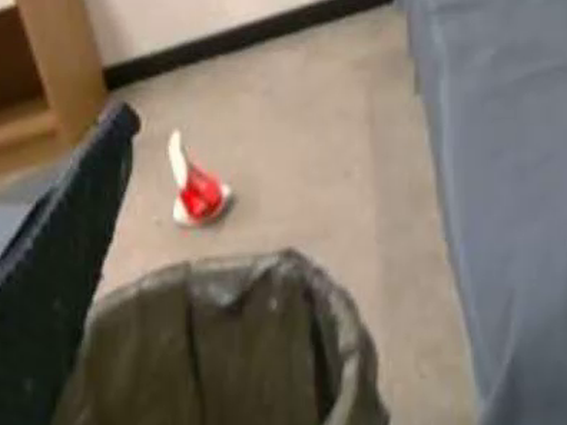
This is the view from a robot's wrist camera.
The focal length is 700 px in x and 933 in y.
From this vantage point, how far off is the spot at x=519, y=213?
About 37.2 cm

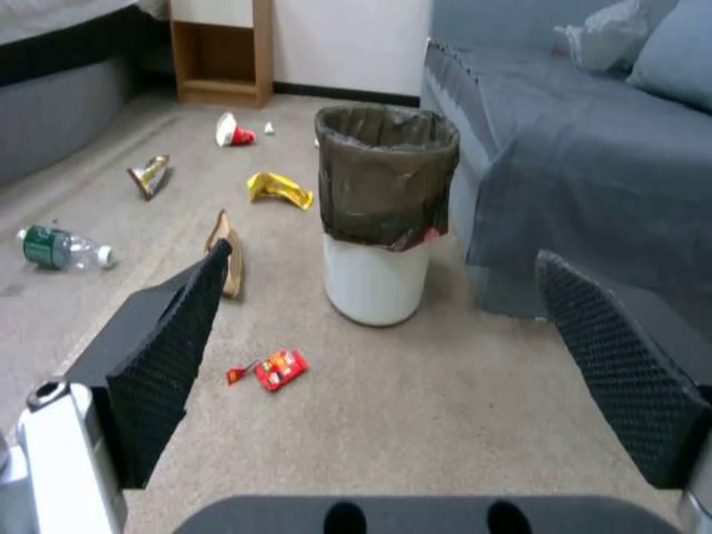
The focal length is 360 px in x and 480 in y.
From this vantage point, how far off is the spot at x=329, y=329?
About 64.3 cm

